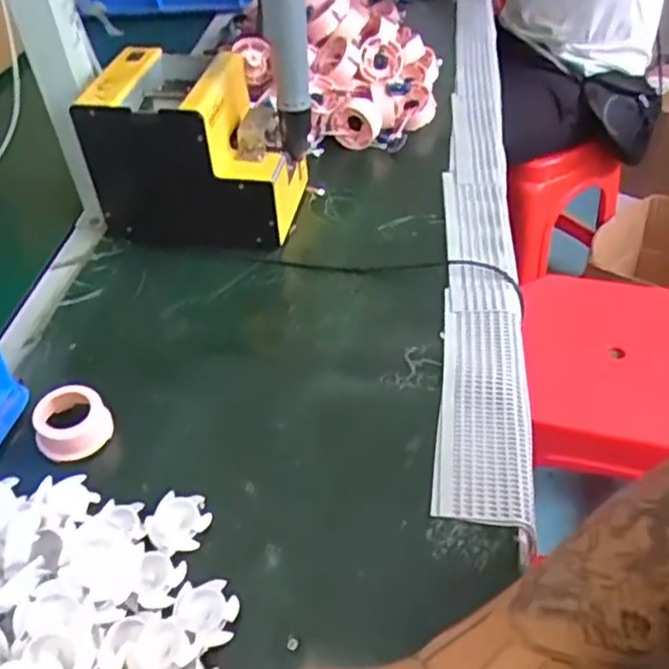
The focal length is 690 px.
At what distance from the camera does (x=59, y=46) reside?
63.8cm

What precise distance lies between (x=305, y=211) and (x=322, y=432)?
0.29m

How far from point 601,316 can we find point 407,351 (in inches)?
23.63

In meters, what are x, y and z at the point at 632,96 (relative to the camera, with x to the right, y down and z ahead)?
(0.514, -0.410, 1.184)

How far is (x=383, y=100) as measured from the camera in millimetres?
795

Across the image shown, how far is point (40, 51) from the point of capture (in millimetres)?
644

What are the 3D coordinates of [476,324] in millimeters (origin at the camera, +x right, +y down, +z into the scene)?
(119, -8, 575)

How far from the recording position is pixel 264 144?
0.66 meters

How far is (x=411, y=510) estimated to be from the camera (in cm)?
46.0

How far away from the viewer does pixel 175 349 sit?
0.60 meters

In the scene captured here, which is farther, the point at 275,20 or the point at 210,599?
the point at 275,20

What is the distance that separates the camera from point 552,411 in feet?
4.00

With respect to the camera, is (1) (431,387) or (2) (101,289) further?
(2) (101,289)

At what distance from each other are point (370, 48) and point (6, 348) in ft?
1.83

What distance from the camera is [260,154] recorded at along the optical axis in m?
0.66

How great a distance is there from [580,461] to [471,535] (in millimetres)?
483

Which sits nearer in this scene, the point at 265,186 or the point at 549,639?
the point at 549,639

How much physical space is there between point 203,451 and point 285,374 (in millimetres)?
108

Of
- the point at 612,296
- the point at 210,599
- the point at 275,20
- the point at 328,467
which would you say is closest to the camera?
the point at 210,599

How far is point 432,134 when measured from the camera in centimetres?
81.0

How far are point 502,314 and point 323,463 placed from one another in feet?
0.66

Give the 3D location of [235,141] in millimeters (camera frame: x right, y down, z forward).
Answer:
(-96, -186, 662)

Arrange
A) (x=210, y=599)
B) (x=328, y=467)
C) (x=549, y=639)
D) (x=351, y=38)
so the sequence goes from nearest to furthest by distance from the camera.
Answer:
1. (x=549, y=639)
2. (x=210, y=599)
3. (x=328, y=467)
4. (x=351, y=38)
